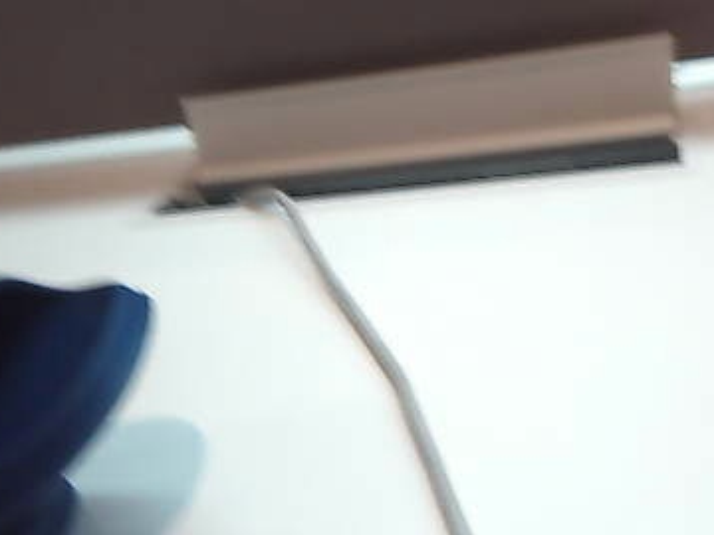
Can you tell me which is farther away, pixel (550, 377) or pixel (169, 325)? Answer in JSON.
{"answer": "pixel (169, 325)"}

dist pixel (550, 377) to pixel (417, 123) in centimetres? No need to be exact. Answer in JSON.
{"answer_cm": 33}

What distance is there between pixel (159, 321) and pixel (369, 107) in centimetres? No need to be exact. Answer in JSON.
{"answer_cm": 26}

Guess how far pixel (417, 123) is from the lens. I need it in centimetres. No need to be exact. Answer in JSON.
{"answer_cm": 68}

